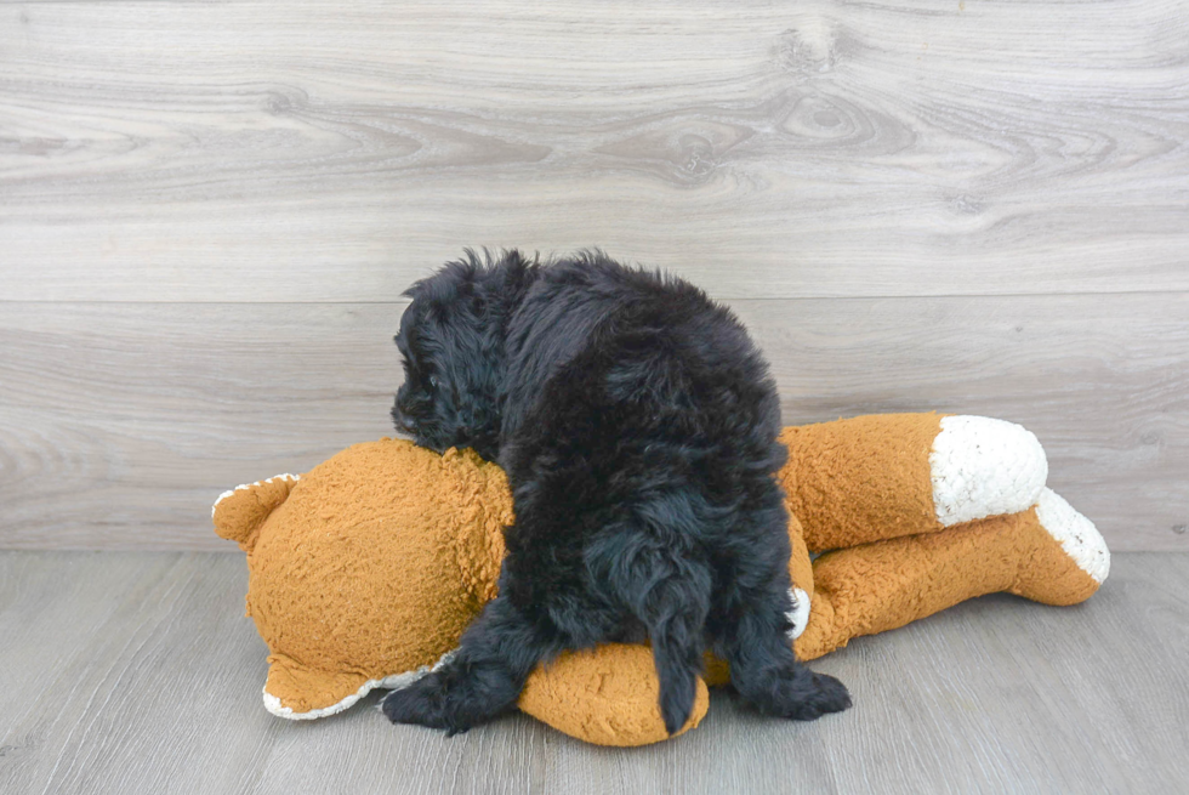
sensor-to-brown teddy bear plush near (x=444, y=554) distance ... 783mm.
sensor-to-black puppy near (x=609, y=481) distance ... 721mm.
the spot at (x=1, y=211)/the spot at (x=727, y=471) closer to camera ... The spot at (x=727, y=471).
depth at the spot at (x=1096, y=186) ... 943mm.
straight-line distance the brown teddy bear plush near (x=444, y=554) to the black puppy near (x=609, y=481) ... 136mm.
